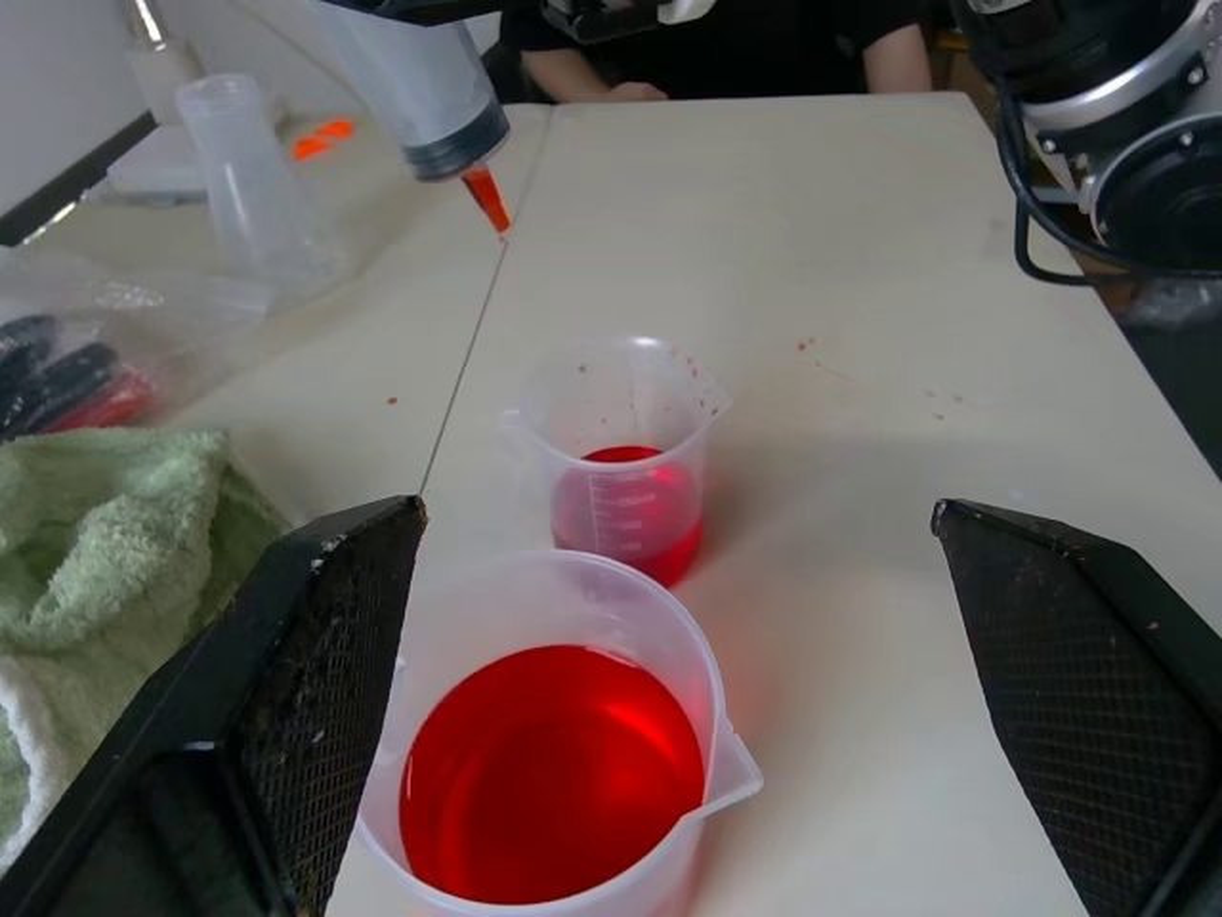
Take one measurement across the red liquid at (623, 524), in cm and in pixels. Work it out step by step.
Physical span ≈ 6.2 cm
Edge pixels: (552, 524), (701, 524)
Span in the image = 701 - 552 = 149 px
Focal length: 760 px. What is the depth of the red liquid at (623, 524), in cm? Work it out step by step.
Distance = focal length × physical span / span in the image = 760 × 6.2 / 149 = 31.6 cm
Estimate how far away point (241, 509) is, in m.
0.353
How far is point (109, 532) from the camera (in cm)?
29.1
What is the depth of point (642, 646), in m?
0.235
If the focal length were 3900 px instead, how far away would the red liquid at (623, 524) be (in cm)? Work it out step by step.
Distance = focal length × physical span / span in the image = 3900 × 6.2 / 149 = 162.3 cm
